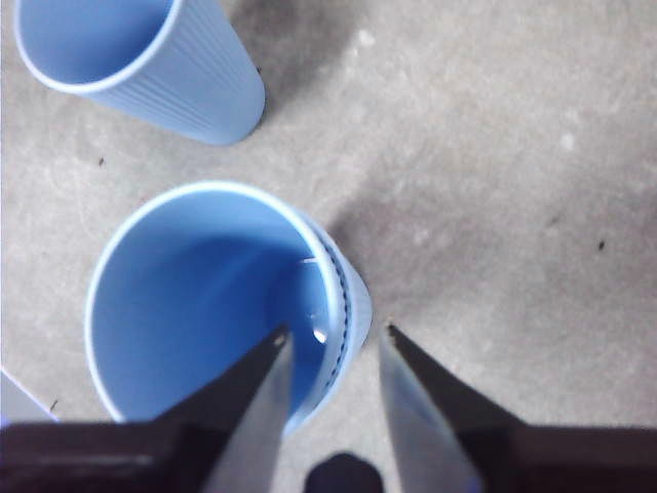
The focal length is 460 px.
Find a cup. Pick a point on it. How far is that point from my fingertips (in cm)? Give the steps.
Where the fingertips would meet: at (336, 334), depth ≈ 13.4 cm
Cup: at (167, 62), depth ≈ 18.9 cm
Forward = object depth − fingertip depth = 18.9 − 13.4 = 5.5 cm
Right of the fingertips ≈ -6.8 cm
Down from the fingertips ≈ -10.0 cm
Straight-line distance = √(forward² + right² + down²) = √(5.5² + (-6.8)² + (-10.0)²) = 13.3 cm
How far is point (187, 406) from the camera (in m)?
0.078
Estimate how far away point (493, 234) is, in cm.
24.1
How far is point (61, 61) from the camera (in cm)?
20.8
